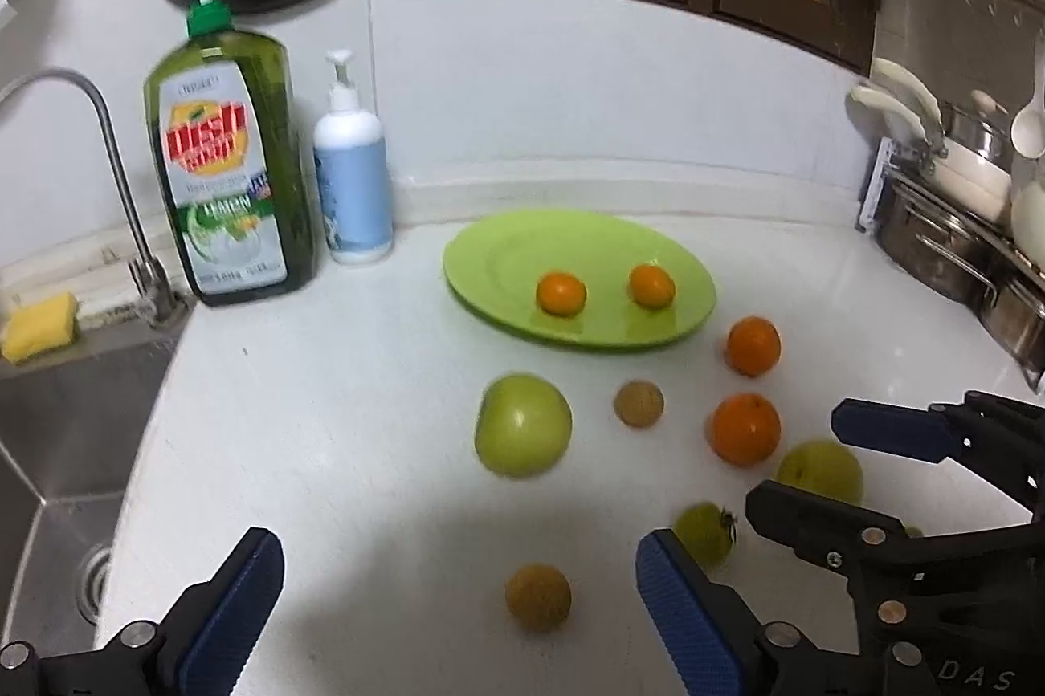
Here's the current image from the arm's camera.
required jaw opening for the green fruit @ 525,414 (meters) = 0.045
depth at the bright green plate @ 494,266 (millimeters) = 394
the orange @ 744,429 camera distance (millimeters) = 230
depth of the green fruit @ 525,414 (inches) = 8.7
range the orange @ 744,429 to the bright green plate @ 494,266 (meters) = 0.239
